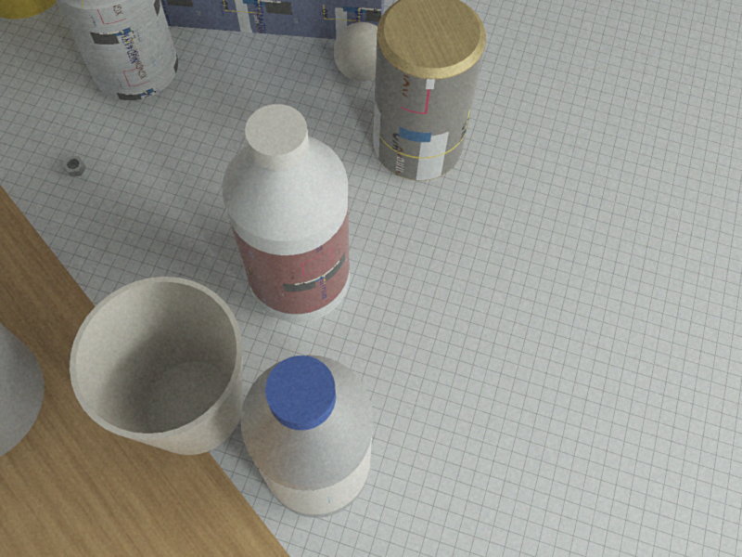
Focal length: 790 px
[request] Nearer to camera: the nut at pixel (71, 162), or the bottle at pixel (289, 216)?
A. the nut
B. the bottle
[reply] B
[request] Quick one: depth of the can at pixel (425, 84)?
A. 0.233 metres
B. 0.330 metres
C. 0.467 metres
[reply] C
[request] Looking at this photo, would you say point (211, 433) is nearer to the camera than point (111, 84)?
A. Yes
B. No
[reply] A
